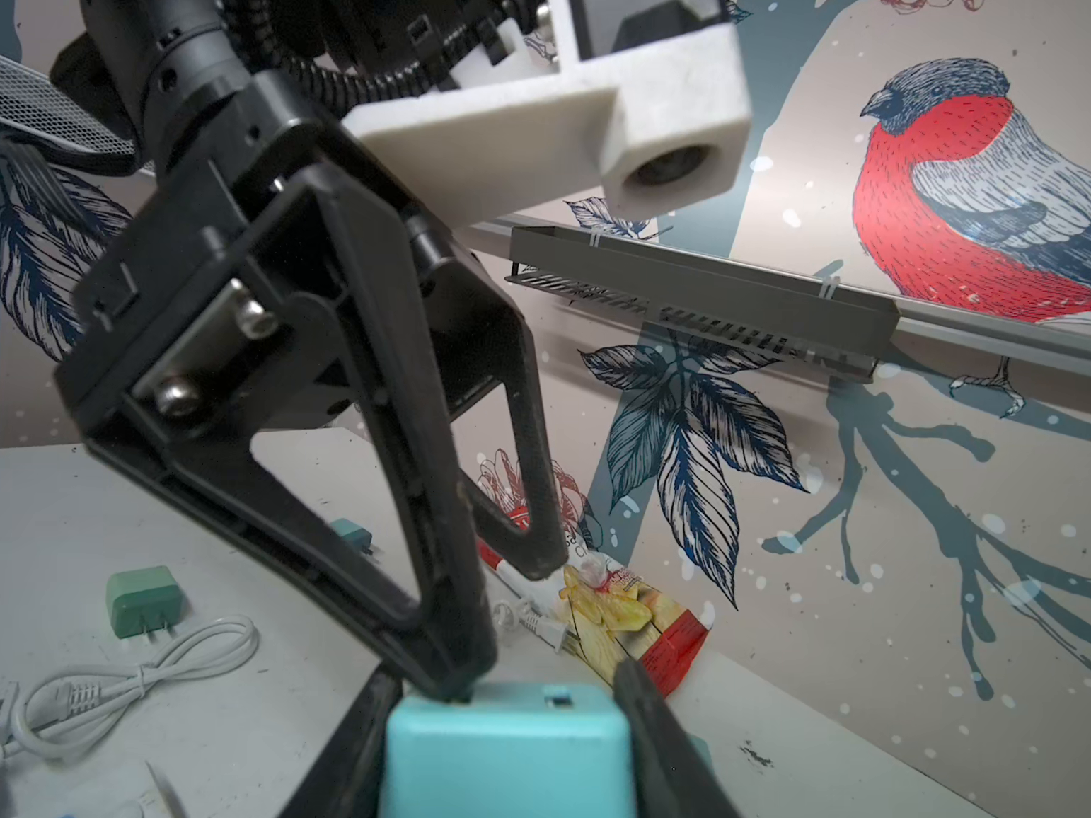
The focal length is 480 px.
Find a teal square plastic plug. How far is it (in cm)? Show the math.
Position in the image: (144, 599)
Edges: (137, 570), (152, 629)
Span in the image = √((152 − 137)² + (629 − 570)²) = 61 px
True span ≈ 4.5 cm
Depth = focal length × true span ÷ span in the image = 480 × 4.5 ÷ 61 = 35.4 cm
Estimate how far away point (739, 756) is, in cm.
43.2
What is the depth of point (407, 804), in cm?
7.3
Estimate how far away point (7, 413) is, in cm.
58.0
